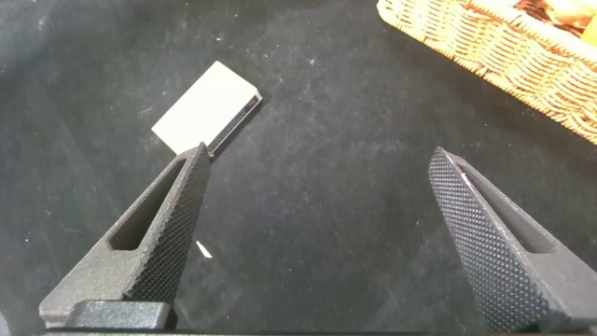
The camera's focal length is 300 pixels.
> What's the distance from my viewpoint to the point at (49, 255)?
0.299 m
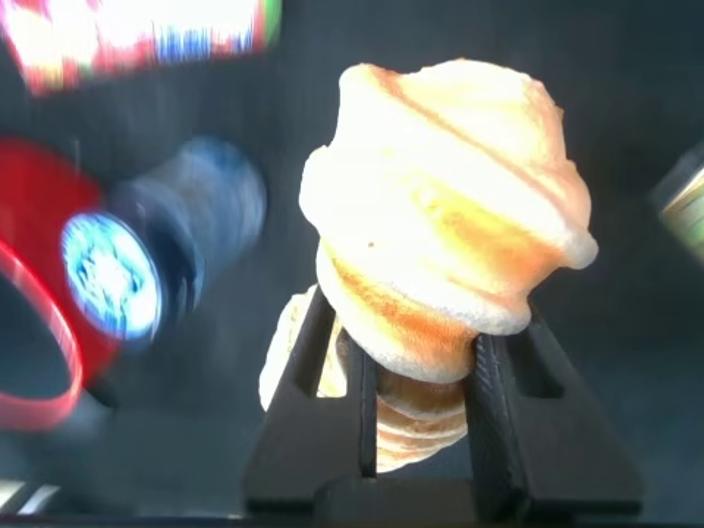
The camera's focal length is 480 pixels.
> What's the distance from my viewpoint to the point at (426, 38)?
0.175 m
